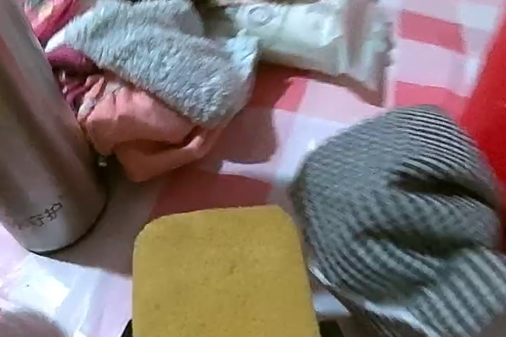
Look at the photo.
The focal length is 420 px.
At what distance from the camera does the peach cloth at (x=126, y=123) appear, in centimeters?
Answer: About 19.7 centimeters.
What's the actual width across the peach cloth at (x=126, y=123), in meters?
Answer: Best guess: 0.040 meters.
